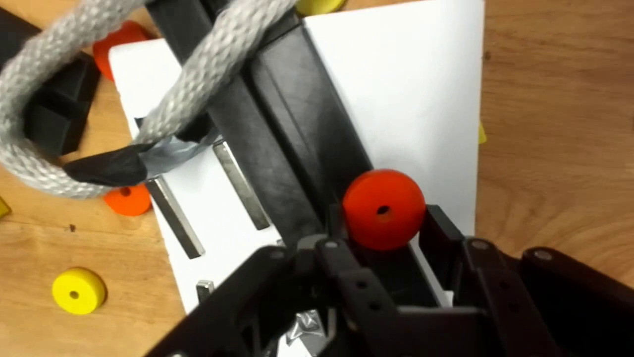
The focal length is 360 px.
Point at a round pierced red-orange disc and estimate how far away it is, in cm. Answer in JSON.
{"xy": [384, 200], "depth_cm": 15.5}
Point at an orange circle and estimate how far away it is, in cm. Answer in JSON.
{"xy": [131, 33], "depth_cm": 20.7}
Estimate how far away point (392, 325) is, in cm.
8.0
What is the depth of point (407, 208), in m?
0.156
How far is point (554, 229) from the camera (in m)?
0.231
